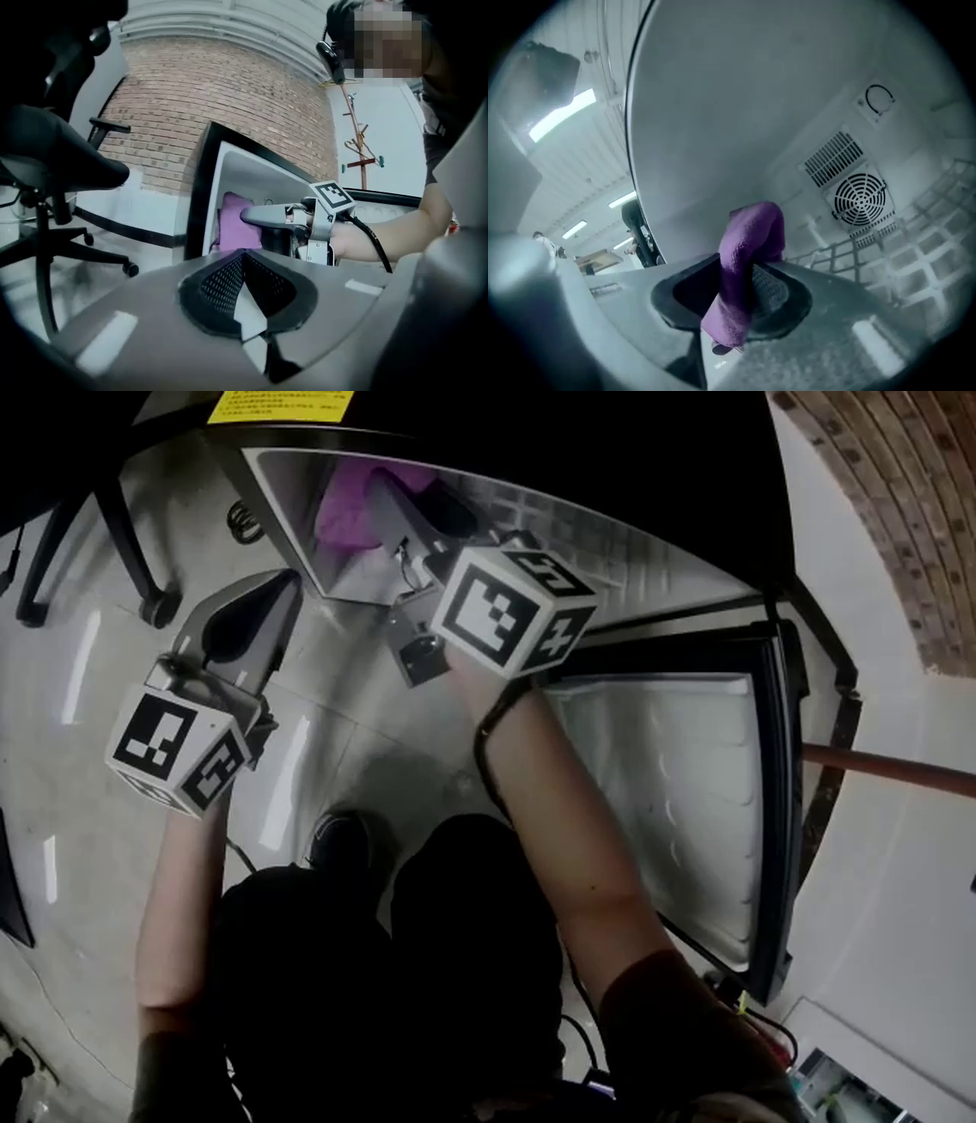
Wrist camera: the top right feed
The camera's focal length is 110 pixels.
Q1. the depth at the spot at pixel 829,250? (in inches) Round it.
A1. roughly 6 inches

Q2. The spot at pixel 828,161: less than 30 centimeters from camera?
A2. yes

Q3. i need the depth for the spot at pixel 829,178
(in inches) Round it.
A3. roughly 6 inches

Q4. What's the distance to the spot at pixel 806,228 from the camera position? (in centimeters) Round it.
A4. roughly 19 centimeters

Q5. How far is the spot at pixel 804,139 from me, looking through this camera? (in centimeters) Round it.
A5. roughly 15 centimeters

